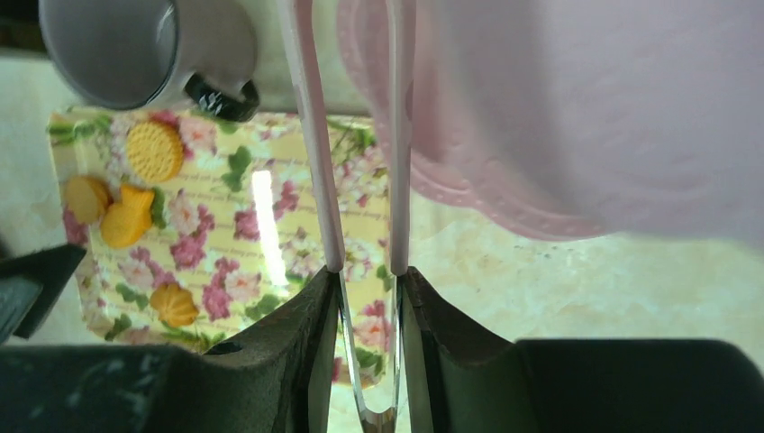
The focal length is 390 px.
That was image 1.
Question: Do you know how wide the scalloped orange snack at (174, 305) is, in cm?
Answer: A grasp on the scalloped orange snack at (174, 305) requires a jaw opening of about 4.4 cm.

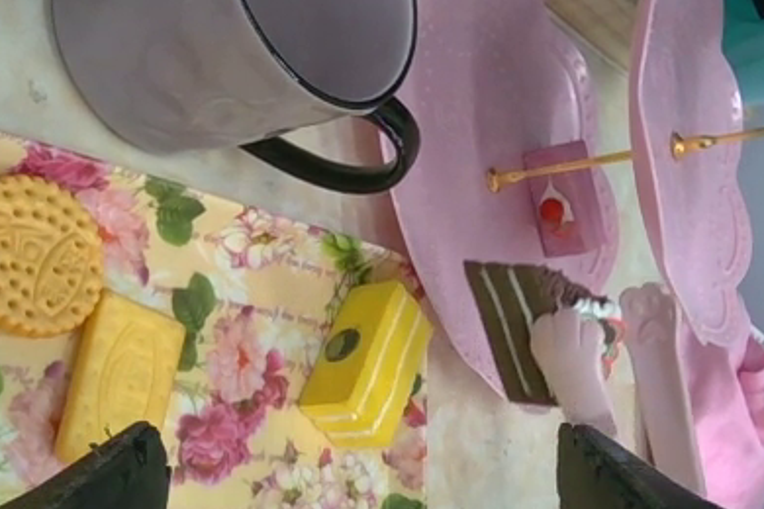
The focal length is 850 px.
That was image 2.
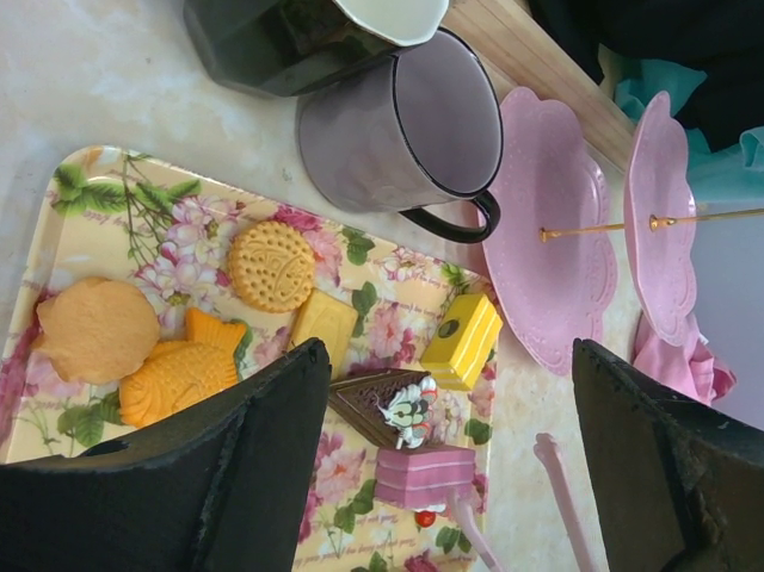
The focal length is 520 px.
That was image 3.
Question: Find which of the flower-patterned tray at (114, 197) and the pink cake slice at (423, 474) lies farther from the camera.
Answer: Depth comparison of the flower-patterned tray at (114, 197) and the pink cake slice at (423, 474): the farther is the pink cake slice.

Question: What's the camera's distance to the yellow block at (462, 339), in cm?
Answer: The distance between the lens and the yellow block at (462, 339) is 35.1 cm.

